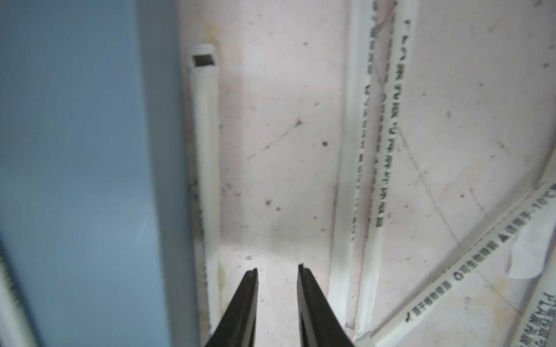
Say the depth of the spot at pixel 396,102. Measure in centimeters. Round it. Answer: ~10cm
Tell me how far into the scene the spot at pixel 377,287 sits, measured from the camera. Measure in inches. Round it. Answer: ~5in
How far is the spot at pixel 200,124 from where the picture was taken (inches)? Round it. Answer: ~4in
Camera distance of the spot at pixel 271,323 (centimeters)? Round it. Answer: ~13cm
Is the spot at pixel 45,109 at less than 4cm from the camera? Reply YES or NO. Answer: NO
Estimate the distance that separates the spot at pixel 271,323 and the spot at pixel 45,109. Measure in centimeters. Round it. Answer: ~16cm
